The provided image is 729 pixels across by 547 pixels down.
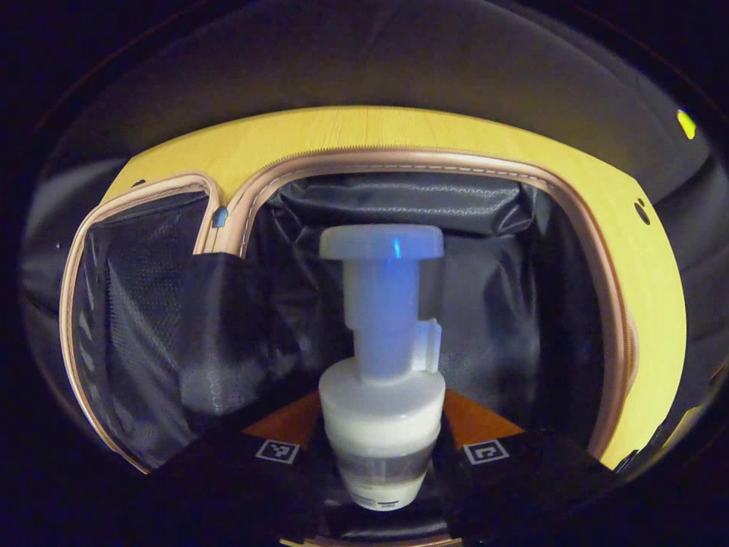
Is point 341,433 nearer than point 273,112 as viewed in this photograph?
Yes

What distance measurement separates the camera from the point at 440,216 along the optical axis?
16.0cm

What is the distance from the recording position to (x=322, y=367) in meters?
0.149

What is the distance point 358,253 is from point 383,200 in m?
0.104

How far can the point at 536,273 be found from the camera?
0.159 metres

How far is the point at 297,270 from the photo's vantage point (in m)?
0.167

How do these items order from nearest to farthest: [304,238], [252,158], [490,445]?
[490,445] < [304,238] < [252,158]

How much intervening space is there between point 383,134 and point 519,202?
18.6cm

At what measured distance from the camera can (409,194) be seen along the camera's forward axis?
153 millimetres

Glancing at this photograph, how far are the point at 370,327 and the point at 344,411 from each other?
37mm

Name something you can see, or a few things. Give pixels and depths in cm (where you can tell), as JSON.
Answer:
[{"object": "light wood table", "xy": [651, 304]}, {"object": "open suitcase", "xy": [430, 163], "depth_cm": 14.0}]

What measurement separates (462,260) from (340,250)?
0.444 ft

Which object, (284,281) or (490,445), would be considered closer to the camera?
(490,445)

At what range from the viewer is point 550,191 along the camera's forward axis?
0.434 feet

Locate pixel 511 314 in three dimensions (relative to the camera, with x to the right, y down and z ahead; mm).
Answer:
(112, 35, 159)

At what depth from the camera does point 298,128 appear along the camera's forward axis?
0.247 metres

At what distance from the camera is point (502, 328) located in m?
0.156

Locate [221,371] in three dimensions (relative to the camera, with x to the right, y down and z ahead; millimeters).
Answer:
(-68, 51, 91)
